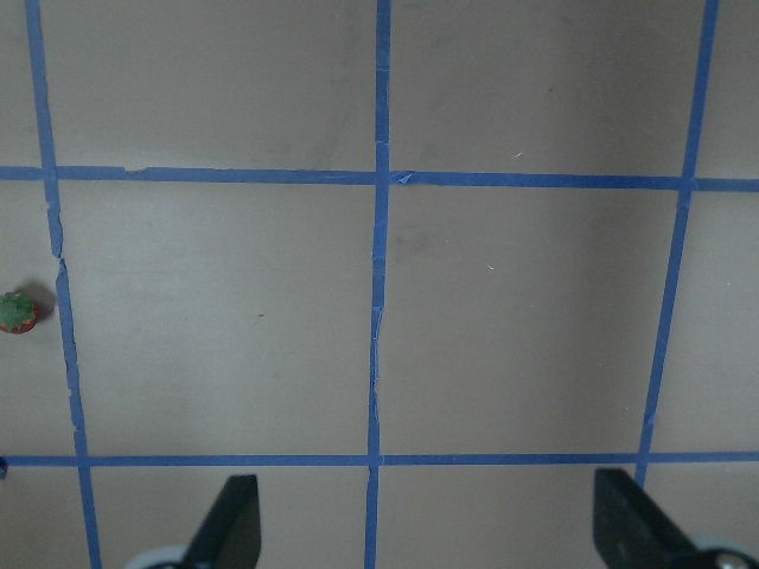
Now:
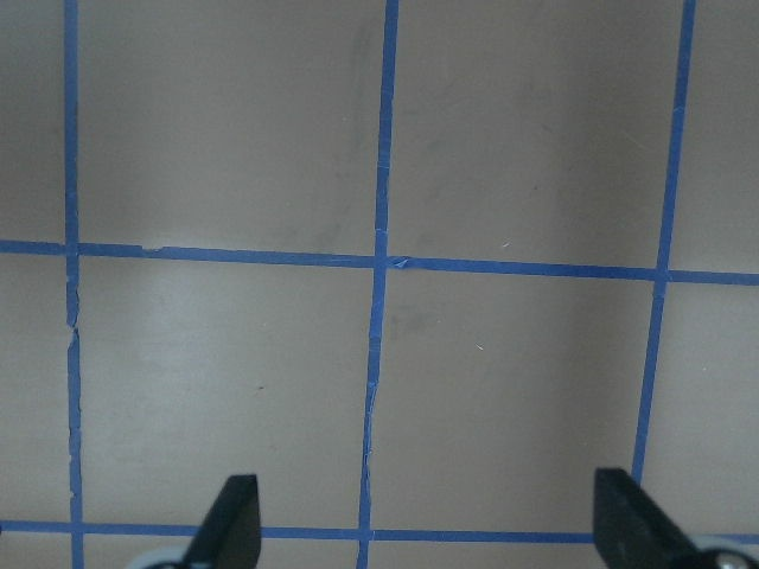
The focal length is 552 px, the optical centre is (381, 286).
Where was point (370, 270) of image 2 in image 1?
[372, 187]
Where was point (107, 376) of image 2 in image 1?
[99, 307]
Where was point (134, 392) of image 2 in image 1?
[129, 324]
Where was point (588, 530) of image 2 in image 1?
[602, 450]
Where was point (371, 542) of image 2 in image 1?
[381, 467]
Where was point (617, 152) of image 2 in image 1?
[642, 45]
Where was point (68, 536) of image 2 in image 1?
[74, 469]
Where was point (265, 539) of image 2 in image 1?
[273, 467]
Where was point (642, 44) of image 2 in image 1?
out of view
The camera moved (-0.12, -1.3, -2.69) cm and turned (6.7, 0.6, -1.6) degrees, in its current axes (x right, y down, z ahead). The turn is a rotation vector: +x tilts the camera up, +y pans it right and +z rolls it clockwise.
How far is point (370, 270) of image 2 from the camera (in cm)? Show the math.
In image 1: (372, 187)
Lens distortion: small
Without the rotation = (372, 187) rotated by (-6.7, -0.6, 1.6) degrees = (368, 252)
Disparity in y = 252 − 270 = -18 px
Pixels from centre = 252 − 286 = -34 px
Depth = (focal length × move down − pixels from centre × move ahead) ÷ disparity = (552 × (-1.3) − (-34) × (-2.69)) ÷ (-18) = (-717.6 − 91.46) ÷ (-18) = -809.06 ÷ (-18) = 44.9 cm
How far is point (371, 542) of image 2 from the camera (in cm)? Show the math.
In image 1: (381, 467)
Lens distortion: small
Without the rotation = (381, 467) rotated by (-6.7, -0.6, 1.6) degrees = (369, 542)
Disparity in x = 369 − 371 = -2 px, too small to triangulate
Estimated depth ≈ 47.6 cm
